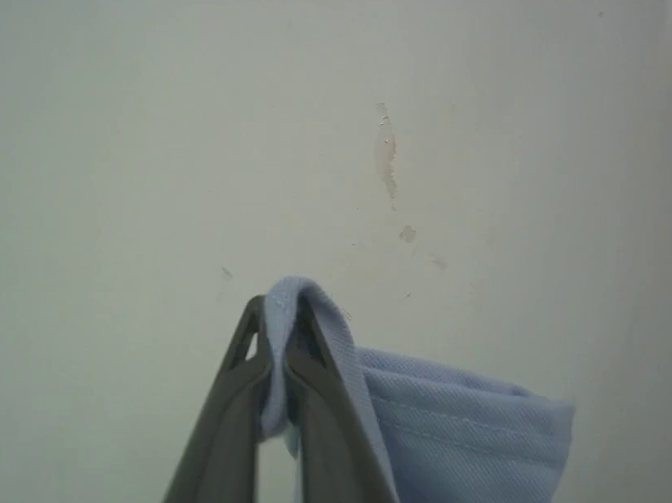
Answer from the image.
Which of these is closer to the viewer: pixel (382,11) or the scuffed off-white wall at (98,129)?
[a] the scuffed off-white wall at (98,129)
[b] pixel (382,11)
a

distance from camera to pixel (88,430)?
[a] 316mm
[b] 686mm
a

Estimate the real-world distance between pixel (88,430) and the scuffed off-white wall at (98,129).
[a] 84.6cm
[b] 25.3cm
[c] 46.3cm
b

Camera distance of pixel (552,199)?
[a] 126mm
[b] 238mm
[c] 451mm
c

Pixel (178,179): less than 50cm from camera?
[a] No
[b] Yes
b

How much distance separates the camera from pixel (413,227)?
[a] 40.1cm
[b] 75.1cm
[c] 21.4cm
a

